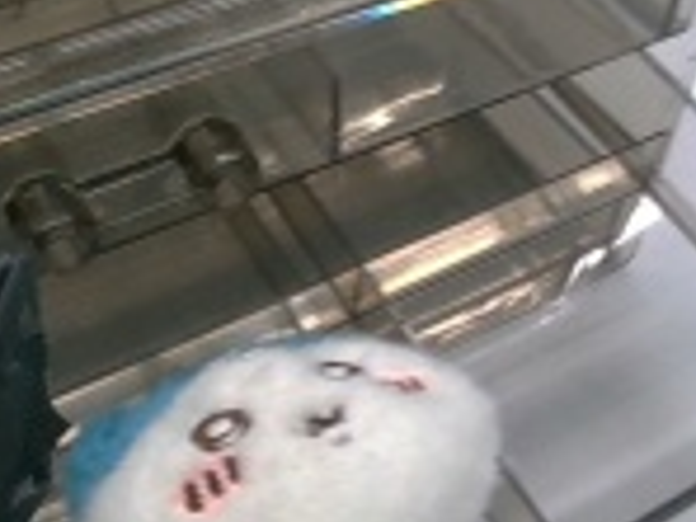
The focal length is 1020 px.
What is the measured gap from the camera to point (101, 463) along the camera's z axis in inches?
5.57

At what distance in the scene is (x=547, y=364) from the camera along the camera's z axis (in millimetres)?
231

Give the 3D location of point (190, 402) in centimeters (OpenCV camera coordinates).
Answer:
(-2.2, 2.0, 14.5)

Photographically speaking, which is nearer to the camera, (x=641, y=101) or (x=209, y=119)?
(x=209, y=119)

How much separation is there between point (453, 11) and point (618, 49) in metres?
0.045

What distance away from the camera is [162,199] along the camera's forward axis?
0.492 ft

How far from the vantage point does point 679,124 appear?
0.200 m

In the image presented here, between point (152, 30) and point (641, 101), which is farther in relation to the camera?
point (641, 101)

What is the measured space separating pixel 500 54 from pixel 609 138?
0.045 m

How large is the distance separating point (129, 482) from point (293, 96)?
0.204 feet

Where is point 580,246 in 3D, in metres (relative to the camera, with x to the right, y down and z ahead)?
(0.053, -0.003, 0.232)

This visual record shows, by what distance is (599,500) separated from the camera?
210 mm

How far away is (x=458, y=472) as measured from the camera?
0.464ft

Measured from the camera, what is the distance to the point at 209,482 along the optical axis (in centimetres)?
13.3

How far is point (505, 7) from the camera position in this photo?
0.167m

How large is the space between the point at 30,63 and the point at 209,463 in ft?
0.196

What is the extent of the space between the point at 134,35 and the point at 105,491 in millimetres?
63

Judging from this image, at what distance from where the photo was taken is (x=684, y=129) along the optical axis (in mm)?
200

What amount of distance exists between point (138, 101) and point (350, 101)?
0.037 meters

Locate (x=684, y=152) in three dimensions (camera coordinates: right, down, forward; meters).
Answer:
(0.067, -0.021, 0.202)
